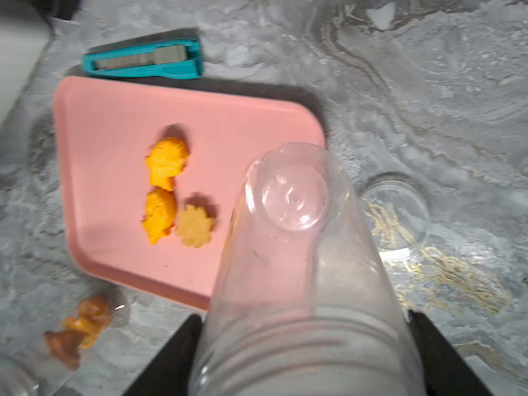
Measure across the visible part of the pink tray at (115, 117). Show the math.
True size: about 22.3 cm
Opposite edges: (167, 298), (192, 91)
Size in pixels = sqrt((192 - 167)^2 + (298 - 91)^2) = 209 px
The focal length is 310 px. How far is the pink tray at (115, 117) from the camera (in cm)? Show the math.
Distance from the camera = focal length * true size / size in pixels = 310 * 22.3 / 209 = 33.1 cm
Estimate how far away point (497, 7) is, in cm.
22.0
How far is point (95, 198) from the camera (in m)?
0.362
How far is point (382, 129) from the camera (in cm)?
25.8
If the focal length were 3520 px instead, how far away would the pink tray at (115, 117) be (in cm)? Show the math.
Distance from the camera = focal length * true size / size in pixels = 3520 * 22.3 / 209 = 375.6 cm
